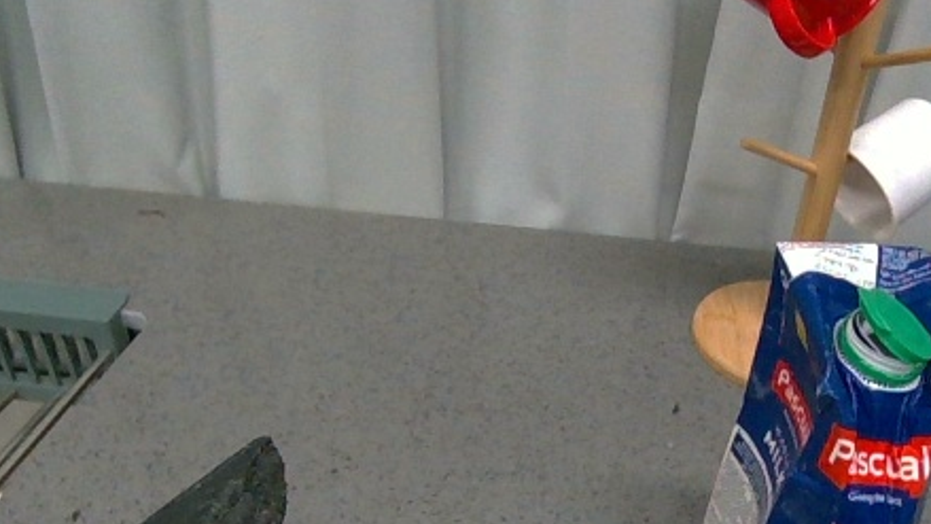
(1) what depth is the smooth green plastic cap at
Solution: Approximately 27.7 centimeters
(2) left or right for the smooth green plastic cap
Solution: Right
